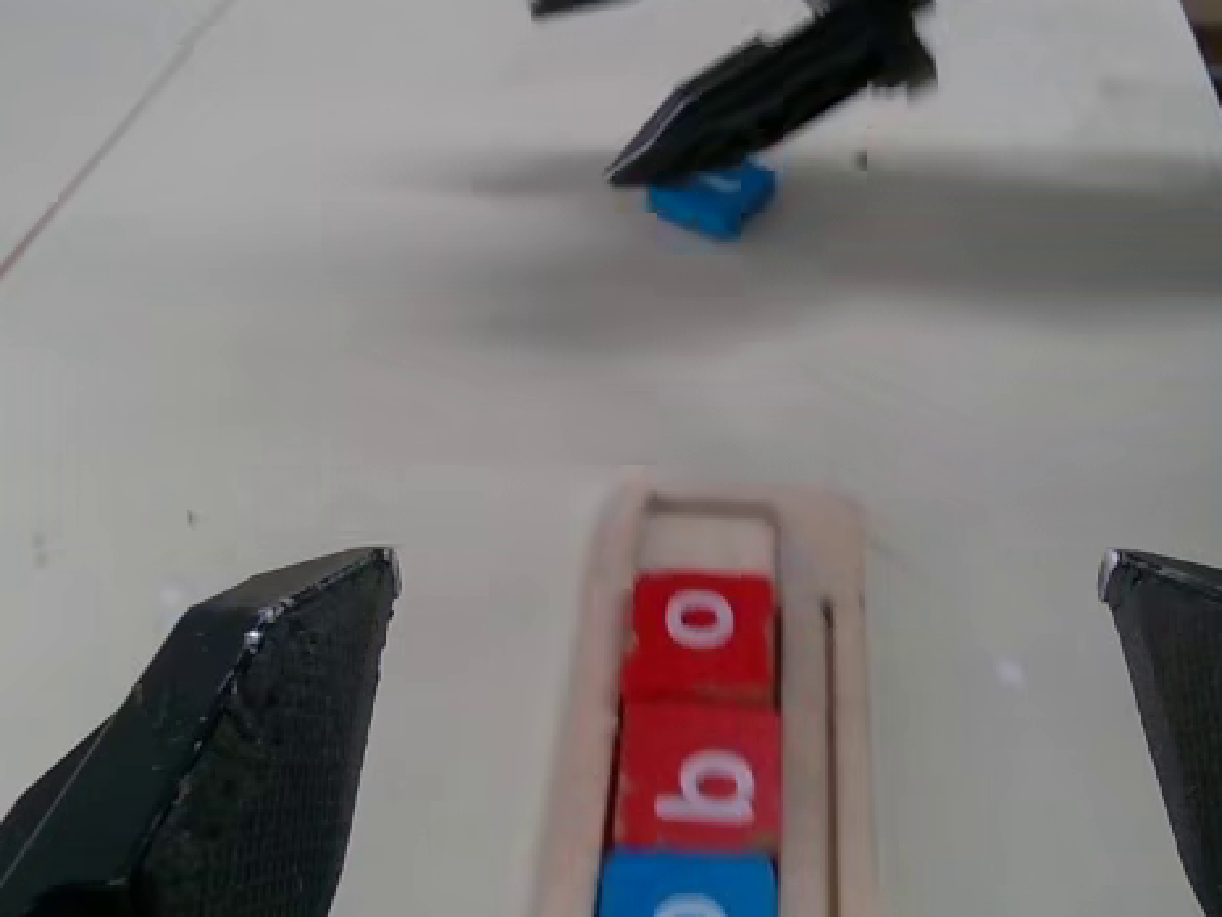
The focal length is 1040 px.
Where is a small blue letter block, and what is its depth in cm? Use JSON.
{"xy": [710, 198], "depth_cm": 30.5}
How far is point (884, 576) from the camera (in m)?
0.237
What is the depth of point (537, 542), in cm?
24.2
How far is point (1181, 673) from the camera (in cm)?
8.9
